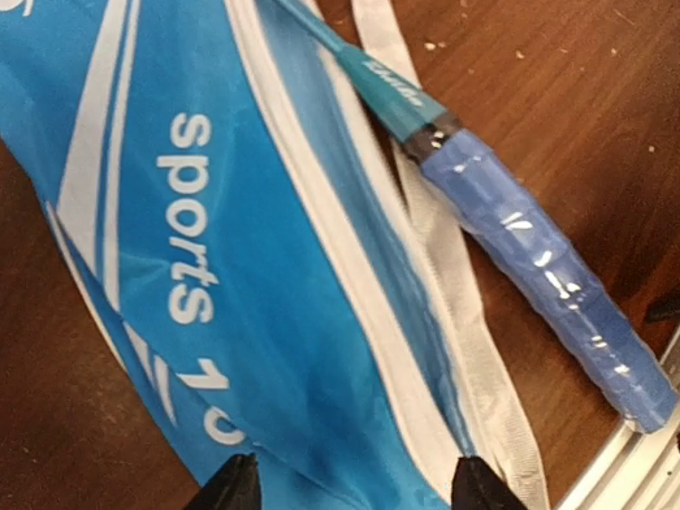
Q: What margin of depth does the spot at (577,173) have over the spot at (147,69), in m? Digits only.
A: 0.036
Q: Any idea how far the spot at (147,69) is from the spot at (603,50), in m? Digits only.
A: 0.216
Q: Camera distance of the spot at (603,50), in m? Digits only.
A: 0.183
Q: distance from camera to the spot at (667,25), in m? Digits only.
A: 0.192
Q: How far does the spot at (507,141) sit from the spot at (577,173), in m? Digits only.
A: 0.038
Q: distance from camera to the spot at (507,141), in m? Digits only.
A: 0.172
